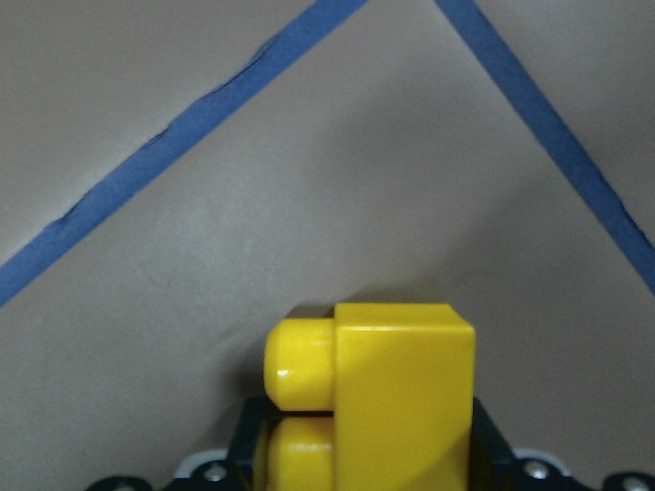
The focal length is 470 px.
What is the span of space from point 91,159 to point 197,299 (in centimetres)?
5.6

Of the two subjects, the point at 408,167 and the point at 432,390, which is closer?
the point at 432,390

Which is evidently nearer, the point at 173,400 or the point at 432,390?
the point at 432,390

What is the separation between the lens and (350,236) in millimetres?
156

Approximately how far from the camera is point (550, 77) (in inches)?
6.04

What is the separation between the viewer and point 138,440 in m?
0.161

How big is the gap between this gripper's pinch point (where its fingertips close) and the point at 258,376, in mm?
39

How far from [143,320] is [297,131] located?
0.081 metres

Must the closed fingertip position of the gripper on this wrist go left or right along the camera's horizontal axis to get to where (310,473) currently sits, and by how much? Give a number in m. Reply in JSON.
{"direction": "left", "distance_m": 0.018}

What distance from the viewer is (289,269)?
0.515 feet

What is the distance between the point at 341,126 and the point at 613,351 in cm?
12.0

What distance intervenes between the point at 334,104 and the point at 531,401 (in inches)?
4.75

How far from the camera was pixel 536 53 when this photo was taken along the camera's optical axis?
0.153 meters

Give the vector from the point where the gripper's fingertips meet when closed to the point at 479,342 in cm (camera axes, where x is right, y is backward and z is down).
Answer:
(3.8, 0.0, -2.5)

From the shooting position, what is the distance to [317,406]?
0.449 ft

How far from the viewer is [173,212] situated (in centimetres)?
15.5

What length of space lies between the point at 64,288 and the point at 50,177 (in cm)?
3.7

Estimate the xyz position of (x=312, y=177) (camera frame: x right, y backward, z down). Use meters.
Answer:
(-0.006, -0.155, -0.023)

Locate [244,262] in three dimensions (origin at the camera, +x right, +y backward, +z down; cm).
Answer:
(-2.8, -15.7, 0.5)

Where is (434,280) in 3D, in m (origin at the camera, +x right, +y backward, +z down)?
(0.035, -0.158, 0.011)

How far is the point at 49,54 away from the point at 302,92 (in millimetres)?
81

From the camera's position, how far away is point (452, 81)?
153mm

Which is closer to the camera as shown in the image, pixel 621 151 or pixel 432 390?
pixel 432 390

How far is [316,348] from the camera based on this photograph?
5.28 inches
